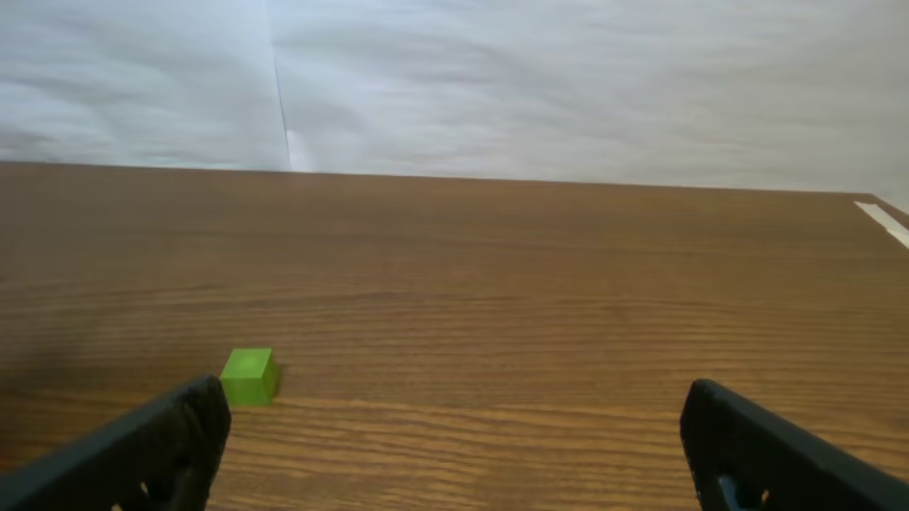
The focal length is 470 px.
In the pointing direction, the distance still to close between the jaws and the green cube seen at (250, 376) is 15.0 cm.
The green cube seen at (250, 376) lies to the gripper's left.
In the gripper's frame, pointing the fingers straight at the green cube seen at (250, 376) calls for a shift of 13.2 cm left and 13.2 cm down.
